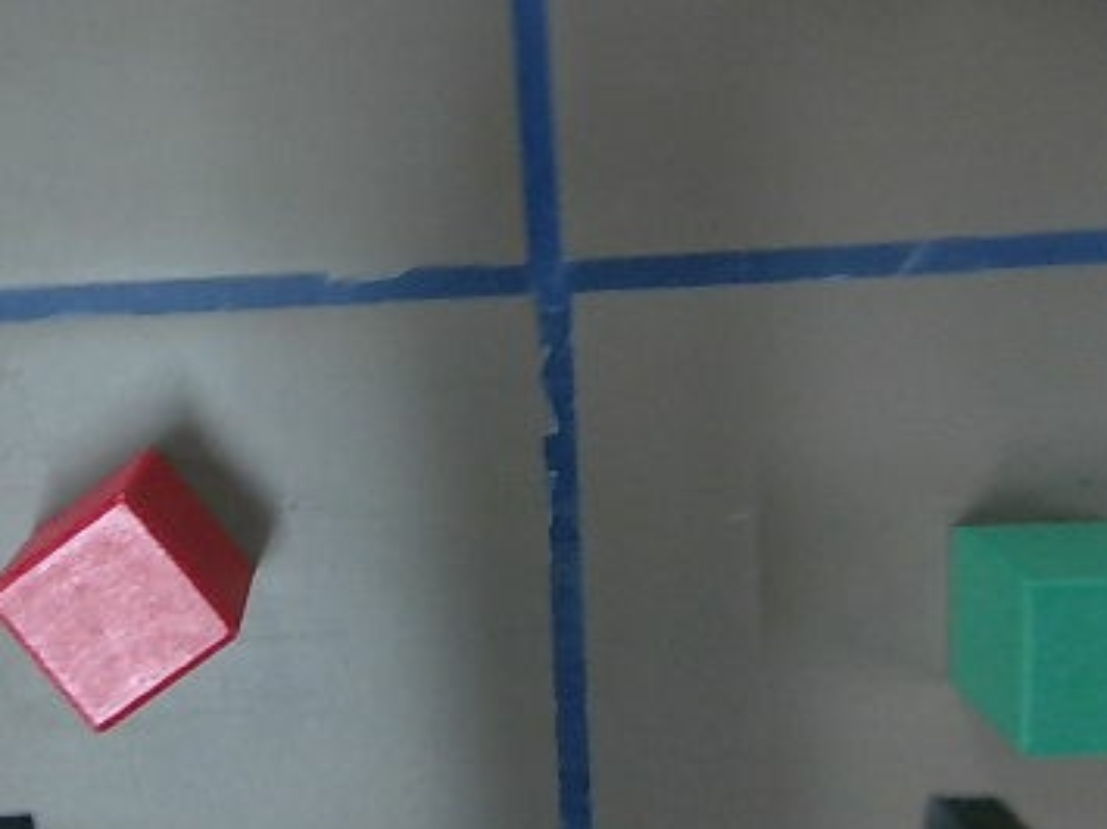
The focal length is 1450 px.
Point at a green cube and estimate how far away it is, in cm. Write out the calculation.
Pixel: (1080, 624)
Edges: (1082, 525), (1082, 755)
Span in pixels = 755 - 525 = 230 px
Real span ≈ 6.4 cm
Depth = focal length · real span / span in pixels = 1450 · 6.4 / 230 = 40.3 cm
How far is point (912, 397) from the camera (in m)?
0.418
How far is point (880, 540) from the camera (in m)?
0.425
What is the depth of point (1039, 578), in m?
0.378
